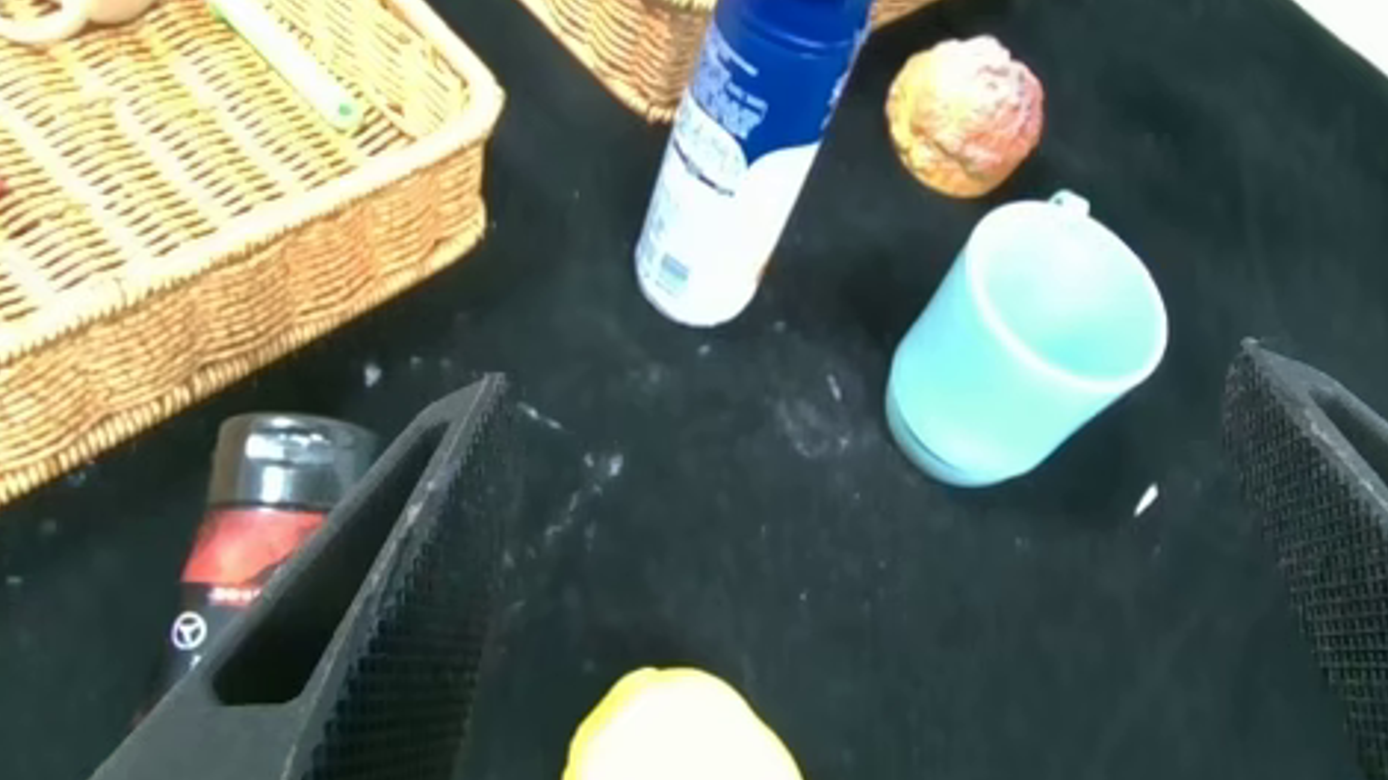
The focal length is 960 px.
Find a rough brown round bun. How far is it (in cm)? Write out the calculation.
Position in the image: (967, 119)
Edges: (906, 171), (1017, 60)
Apparent size = √((1017 - 906)² + (171 - 60)²) = 157 px
True size ≈ 7.3 cm
Distance from the camera = focal length · true size / apparent size = 960 · 7.3 / 157 = 44.6 cm
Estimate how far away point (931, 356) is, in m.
0.357
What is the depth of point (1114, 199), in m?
0.524
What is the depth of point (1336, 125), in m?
0.631
